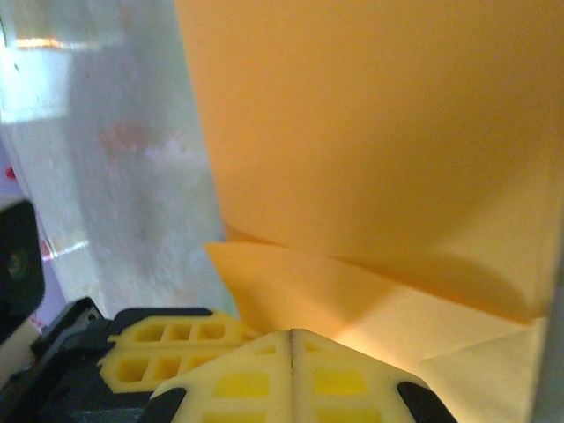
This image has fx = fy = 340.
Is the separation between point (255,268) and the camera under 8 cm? No
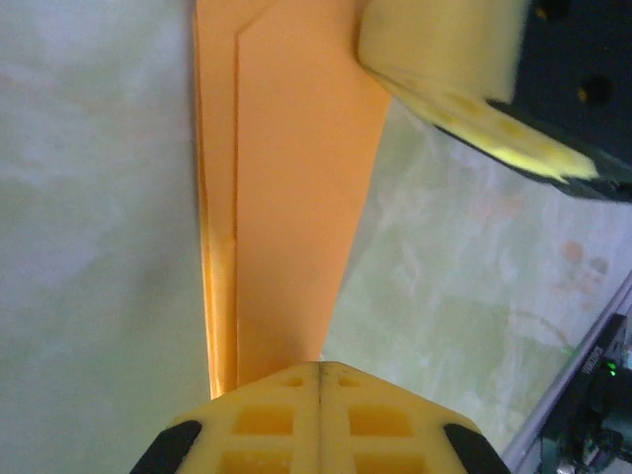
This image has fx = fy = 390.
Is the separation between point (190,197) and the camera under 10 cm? Yes
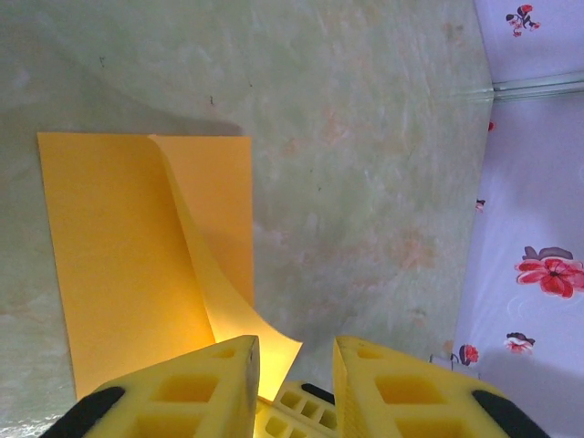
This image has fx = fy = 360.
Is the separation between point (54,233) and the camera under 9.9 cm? No
